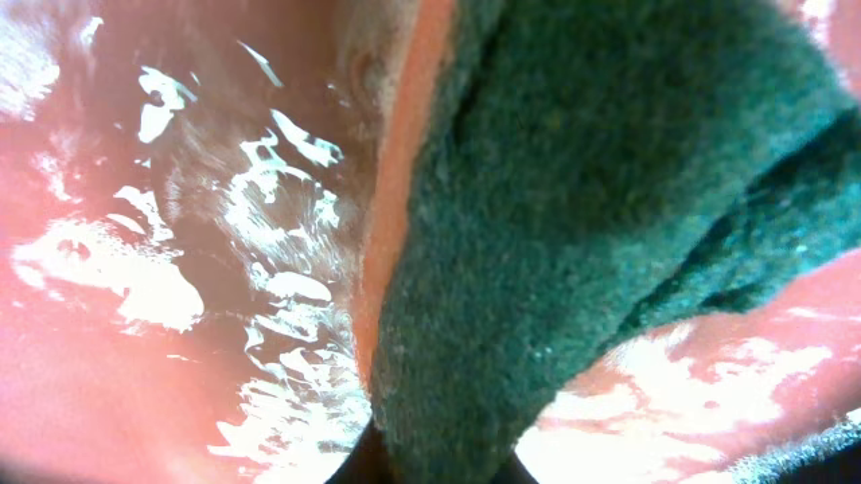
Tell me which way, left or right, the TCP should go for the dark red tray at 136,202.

left

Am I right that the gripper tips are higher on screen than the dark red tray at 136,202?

no

